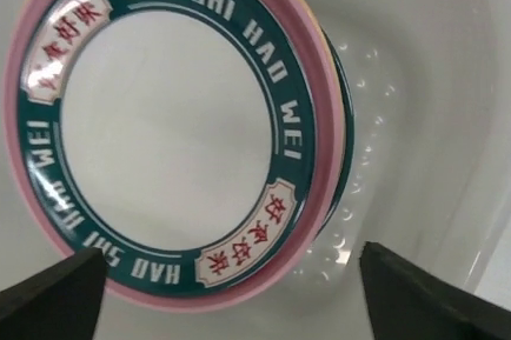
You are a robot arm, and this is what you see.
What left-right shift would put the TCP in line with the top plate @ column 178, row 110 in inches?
With respect to the gripper tips, the lateral displacement of the top plate is 1.4 inches to the left.

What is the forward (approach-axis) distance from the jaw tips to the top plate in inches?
Projected onto the approach axis, the distance from the fingertips to the top plate comes to 5.2 inches.

